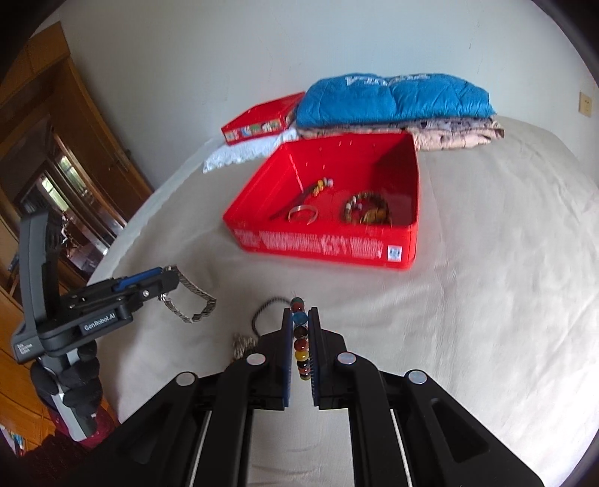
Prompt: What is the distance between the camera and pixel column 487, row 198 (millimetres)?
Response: 260

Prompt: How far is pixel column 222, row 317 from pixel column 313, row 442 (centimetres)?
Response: 19.0

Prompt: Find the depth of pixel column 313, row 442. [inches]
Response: 6.3

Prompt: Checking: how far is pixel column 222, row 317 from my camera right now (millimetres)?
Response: 282

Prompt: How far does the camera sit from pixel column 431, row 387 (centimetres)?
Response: 5.3

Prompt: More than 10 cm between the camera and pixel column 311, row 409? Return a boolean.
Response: true

